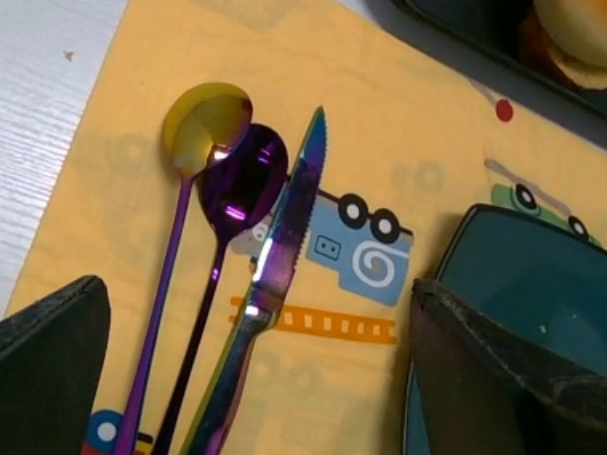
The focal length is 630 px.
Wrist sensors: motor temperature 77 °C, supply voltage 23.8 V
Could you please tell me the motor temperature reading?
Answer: It is 77 °C.
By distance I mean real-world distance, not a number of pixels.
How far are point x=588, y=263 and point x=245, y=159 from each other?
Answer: Roughly 8.8 inches.
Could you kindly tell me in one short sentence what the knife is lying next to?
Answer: The knife is lying next to a spoon.
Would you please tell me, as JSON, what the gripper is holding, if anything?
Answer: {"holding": null}
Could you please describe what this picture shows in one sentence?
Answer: Two shiny iridescent spoons and a matching knife lie on a yellow mat printed with cartoon vehicles, with dark dishes to the right and a gripper's dark fingers at the edges.
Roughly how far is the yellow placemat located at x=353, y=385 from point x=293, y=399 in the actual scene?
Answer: Just about 1.3 inches.
